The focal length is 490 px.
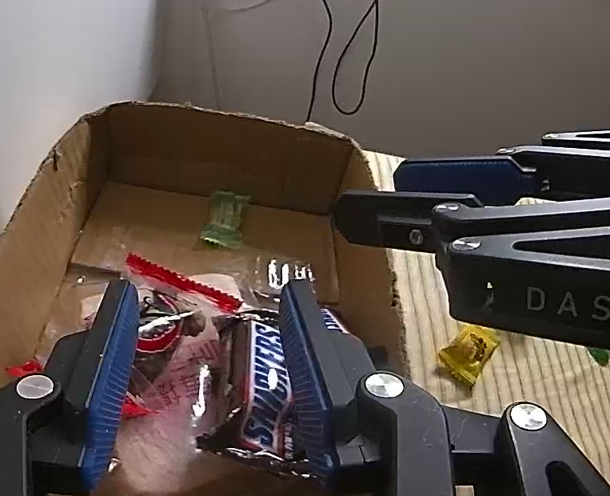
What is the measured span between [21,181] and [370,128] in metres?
0.55

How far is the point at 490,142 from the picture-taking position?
0.75 m

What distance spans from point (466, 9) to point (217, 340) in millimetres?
606

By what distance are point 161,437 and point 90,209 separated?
0.17m

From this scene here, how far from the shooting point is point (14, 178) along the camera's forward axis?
0.888 ft

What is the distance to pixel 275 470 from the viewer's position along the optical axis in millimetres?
162

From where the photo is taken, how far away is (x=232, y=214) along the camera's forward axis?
0.30m

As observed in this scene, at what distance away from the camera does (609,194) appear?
0.15 metres

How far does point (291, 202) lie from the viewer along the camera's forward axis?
12.72 inches

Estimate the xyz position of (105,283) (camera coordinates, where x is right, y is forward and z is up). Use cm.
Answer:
(-10.7, 25.2, -2.2)

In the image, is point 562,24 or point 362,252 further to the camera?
point 562,24

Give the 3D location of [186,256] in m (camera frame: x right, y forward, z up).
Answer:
(-0.067, 0.275, -0.005)

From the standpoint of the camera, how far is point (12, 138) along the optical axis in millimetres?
258

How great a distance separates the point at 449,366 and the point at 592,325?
18.6 centimetres

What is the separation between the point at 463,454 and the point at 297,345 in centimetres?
4.2

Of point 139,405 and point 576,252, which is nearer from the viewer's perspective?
point 576,252

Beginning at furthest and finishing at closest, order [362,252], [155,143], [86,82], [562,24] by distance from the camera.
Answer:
[562,24] → [86,82] → [155,143] → [362,252]

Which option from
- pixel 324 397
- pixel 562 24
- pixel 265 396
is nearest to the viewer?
pixel 324 397

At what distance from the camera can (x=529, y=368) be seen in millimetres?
281

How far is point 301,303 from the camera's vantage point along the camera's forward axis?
0.11m

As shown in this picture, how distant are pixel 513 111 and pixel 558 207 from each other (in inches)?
27.08

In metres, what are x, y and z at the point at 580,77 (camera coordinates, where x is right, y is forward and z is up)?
(0.459, 0.674, 0.247)

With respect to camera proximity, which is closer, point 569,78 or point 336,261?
point 336,261
